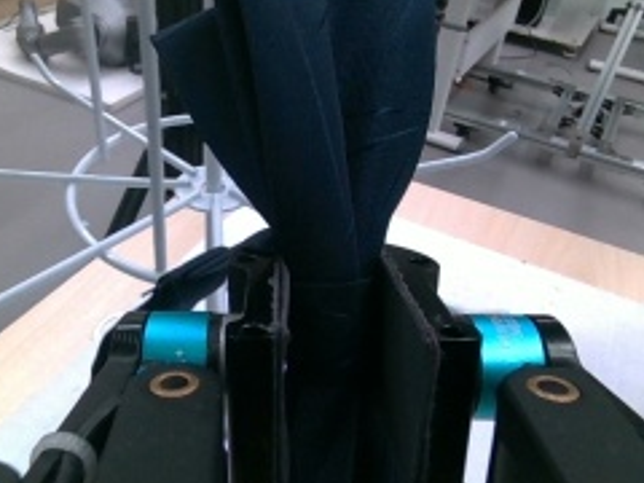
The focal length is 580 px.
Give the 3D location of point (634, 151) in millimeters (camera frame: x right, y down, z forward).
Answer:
(1123, -322, 2219)

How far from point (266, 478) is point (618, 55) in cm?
217.1

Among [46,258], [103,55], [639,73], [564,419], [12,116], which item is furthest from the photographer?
[639,73]

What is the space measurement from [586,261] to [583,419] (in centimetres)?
55.4

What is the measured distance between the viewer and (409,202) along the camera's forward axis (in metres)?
0.619

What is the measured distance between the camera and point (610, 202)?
1.896m

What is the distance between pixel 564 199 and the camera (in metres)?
1.884

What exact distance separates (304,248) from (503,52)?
3.010m

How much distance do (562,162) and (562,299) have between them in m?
1.722

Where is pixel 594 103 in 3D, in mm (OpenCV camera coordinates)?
(886, -451, 2008)

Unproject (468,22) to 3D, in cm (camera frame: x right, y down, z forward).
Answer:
(45.3, -68.5, 190.2)

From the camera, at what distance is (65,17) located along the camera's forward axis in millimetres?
2119

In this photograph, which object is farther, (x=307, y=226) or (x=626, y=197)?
(x=626, y=197)

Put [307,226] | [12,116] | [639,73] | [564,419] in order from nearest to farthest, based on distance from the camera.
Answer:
[564,419]
[307,226]
[12,116]
[639,73]

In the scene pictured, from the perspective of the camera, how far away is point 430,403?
0.078 metres

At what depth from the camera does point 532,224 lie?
619 millimetres

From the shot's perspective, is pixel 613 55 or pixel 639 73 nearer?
pixel 613 55

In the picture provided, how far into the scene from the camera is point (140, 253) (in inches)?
19.76

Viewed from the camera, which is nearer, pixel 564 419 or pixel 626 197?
pixel 564 419

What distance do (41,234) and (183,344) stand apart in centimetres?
151.9

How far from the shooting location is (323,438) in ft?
0.313

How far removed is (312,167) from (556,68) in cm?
295.2

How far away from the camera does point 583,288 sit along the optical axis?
51.4cm
